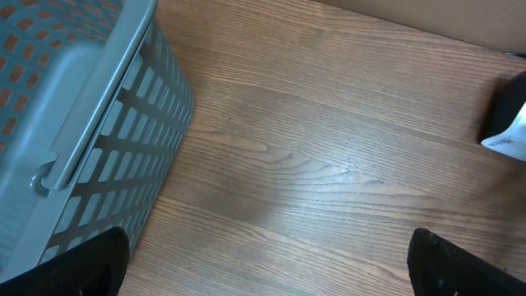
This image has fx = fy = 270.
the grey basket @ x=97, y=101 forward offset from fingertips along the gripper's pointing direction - 0.076 metres.
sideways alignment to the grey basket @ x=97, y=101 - 0.094 metres left.
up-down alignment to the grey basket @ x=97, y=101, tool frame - 0.030 metres up.
